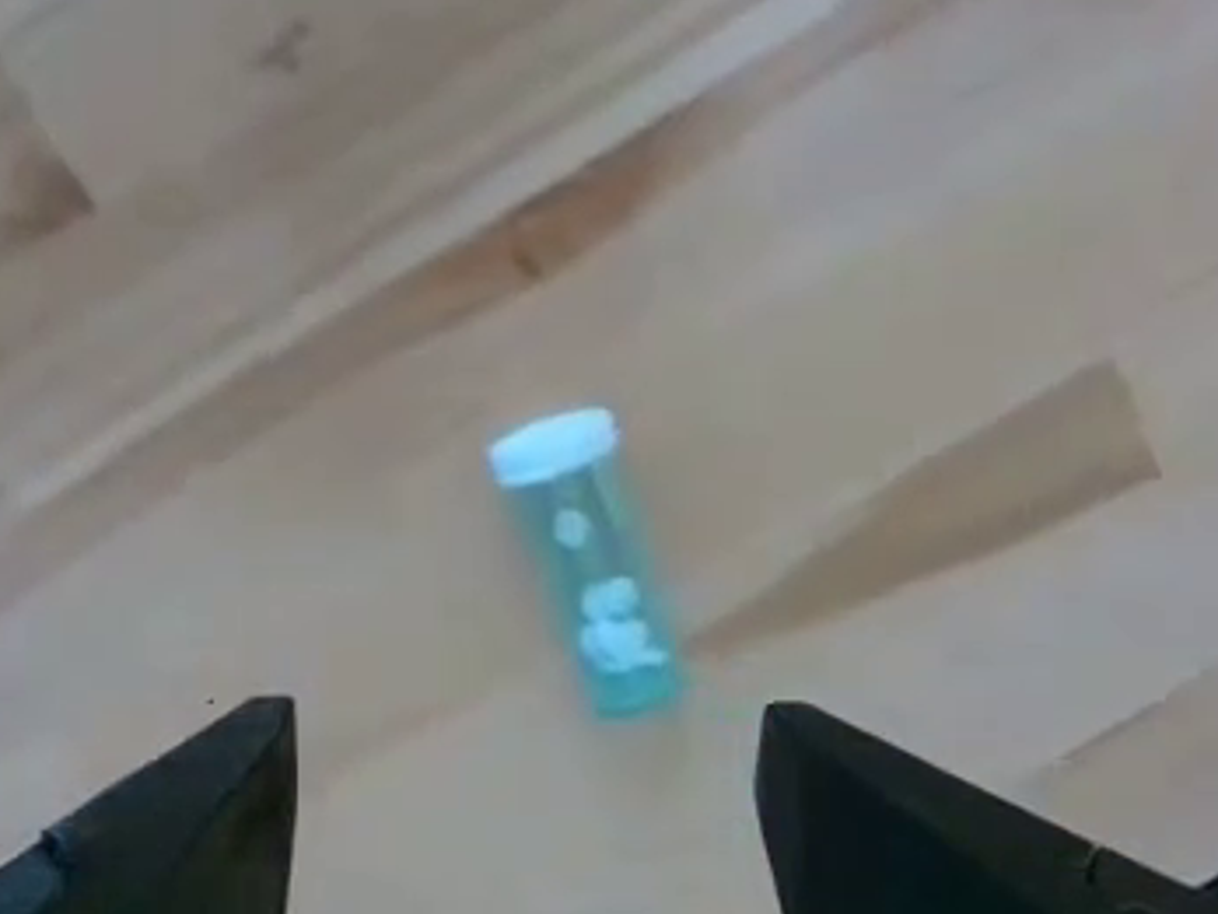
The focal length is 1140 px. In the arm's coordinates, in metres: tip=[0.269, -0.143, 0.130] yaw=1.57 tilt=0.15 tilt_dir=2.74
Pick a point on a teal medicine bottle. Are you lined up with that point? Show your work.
Teal medicine bottle: at (558, 464)
Spot straight below the gripper: (454, 506)
Offset right in the picture ~ 0.021 m
Offset up in the picture ~ 0.011 m
Picture right, in the arm's axes = (cos(yaw), sin(yaw)) = (cos(1.57), sin(1.57)) = (0.001, 1.000)
Picture up, in the arm's axes = (-sin(yaw), cos(yaw)) = (-1.000, 0.001)
Move = offset right * picture right + offset up * picture up = 0.021 * (0.001, 1.000) + 0.011 * (-1.000, 0.001) = (-0.011, 0.021) m
Target = tip + move = (0.269, -0.143) + (-0.011, 0.021) = (0.258, -0.122) m
Length of the move = sqrt((-0.011)**2 + 0.021**2) = 0.024 m
Lined up (within 0.02 m)? 0.024 >= 0.02, so no
